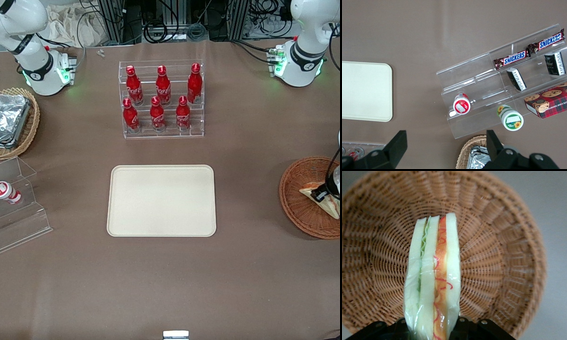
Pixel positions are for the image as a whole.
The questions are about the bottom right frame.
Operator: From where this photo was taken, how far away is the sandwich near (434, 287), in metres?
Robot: 0.116 metres.
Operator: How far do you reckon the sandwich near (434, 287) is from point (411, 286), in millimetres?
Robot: 20 millimetres.
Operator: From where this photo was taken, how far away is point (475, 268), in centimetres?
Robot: 20.9 centimetres.
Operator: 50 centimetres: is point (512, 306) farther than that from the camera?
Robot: No.
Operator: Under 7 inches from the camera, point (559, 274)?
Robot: No.
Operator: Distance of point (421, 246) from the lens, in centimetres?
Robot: 13.5 centimetres.
